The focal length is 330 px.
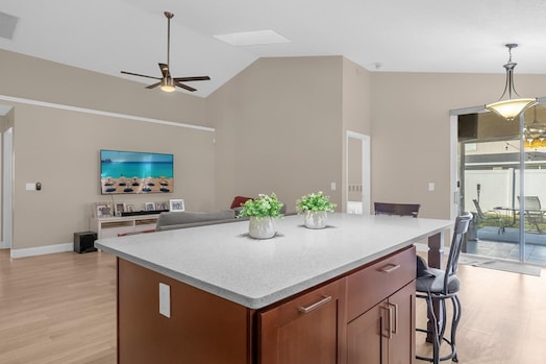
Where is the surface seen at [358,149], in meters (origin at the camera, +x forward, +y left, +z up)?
(8.33, -2.15, 0.81)

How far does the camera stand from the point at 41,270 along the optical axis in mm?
4490

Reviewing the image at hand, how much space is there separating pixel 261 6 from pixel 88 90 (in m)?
4.11

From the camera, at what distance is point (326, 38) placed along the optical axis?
462 cm

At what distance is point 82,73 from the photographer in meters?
6.20

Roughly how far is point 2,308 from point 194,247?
2842 mm

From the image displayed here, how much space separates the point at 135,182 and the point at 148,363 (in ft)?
18.6

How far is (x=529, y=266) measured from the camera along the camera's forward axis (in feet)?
15.2

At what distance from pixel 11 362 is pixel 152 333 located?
5.31ft

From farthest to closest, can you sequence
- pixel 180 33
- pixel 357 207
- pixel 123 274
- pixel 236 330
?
1. pixel 357 207
2. pixel 180 33
3. pixel 123 274
4. pixel 236 330

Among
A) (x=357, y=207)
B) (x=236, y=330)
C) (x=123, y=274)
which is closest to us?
(x=236, y=330)

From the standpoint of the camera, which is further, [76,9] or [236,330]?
[76,9]

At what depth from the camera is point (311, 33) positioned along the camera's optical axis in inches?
179

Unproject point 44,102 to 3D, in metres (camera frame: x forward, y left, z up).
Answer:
(5.43, 3.68, 1.28)

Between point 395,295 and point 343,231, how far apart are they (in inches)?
20.0

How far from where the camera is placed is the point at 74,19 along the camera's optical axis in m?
4.97

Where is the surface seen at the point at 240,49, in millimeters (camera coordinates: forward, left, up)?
(6065, 590, 2395)

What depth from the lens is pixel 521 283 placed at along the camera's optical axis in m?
3.92

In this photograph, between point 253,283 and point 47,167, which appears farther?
point 47,167

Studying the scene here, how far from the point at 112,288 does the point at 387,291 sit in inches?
128

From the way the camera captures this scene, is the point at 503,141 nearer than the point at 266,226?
No

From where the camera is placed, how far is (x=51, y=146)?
5.53 meters

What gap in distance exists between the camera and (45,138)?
5.44 m
